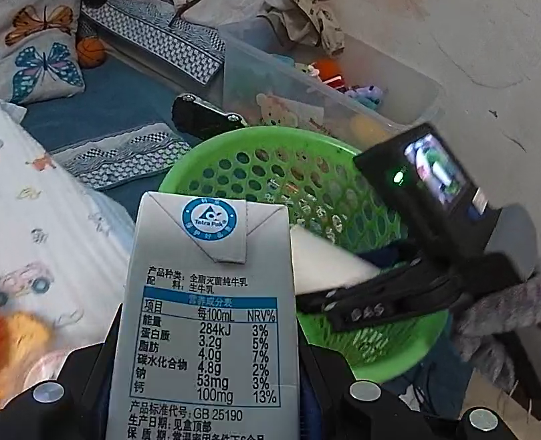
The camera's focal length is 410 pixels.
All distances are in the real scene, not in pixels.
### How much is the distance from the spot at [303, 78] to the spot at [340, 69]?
Approximately 30.5 cm.

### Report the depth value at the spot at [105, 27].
Approximately 103.0 cm.

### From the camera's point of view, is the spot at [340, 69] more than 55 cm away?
Yep.

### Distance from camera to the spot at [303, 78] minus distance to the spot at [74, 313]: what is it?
Approximately 44.3 cm.

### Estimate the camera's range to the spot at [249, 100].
Approximately 82.2 cm.

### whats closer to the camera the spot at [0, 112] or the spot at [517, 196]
The spot at [0, 112].

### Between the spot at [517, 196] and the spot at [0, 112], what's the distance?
Approximately 99.0 cm.

